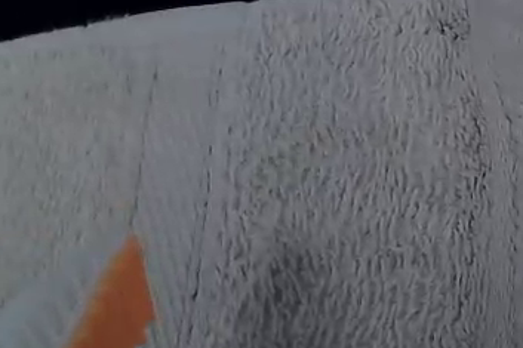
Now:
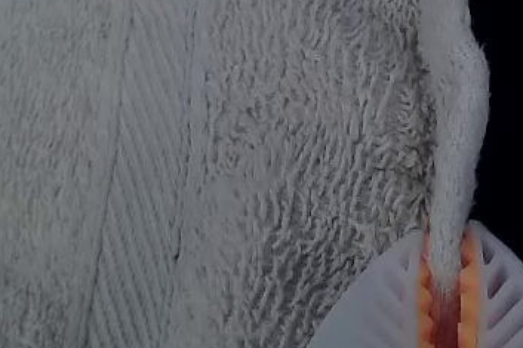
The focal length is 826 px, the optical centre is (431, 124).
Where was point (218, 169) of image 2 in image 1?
[241, 215]
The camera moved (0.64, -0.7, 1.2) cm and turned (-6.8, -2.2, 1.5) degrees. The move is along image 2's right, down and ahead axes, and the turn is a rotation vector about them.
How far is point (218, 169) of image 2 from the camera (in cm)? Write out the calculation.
Same point in image 1: (241, 215)
Lens distortion: too large to triangulate
Depth by eye ≈ 13.3 cm
